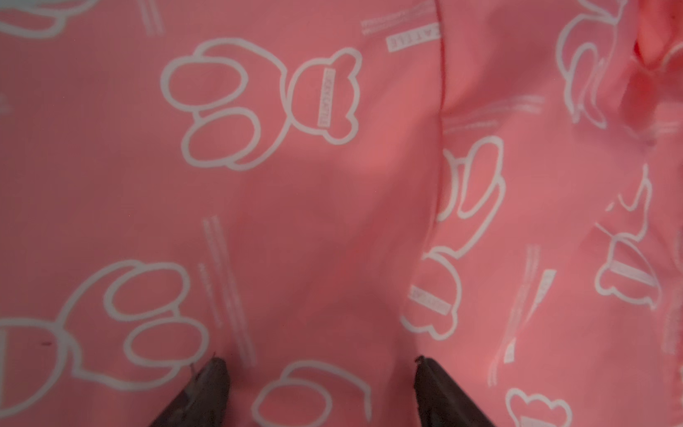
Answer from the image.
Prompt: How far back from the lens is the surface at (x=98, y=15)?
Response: 90 mm

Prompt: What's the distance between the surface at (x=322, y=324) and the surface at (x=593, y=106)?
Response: 127 mm

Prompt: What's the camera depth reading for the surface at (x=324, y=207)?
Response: 102 mm

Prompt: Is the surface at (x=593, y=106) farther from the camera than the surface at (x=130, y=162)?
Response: yes

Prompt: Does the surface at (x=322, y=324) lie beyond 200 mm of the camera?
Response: no

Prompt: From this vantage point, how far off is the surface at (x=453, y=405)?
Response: 75 mm

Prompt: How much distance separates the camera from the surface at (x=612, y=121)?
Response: 111 mm

